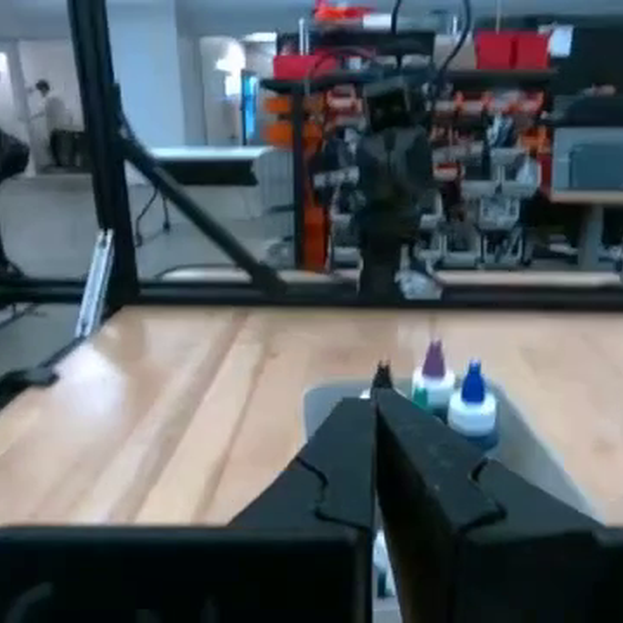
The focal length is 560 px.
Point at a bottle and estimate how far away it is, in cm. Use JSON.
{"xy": [475, 400], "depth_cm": 32.8}
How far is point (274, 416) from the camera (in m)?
0.51
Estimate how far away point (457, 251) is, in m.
2.31
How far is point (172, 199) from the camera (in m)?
0.73
